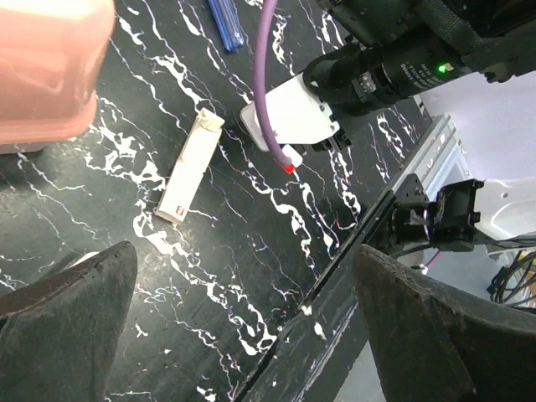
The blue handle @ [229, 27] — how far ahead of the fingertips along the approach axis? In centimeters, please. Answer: 33.4 cm
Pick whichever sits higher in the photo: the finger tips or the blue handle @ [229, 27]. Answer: the blue handle @ [229, 27]
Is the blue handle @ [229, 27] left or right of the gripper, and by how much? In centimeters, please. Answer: left by 1.9 cm
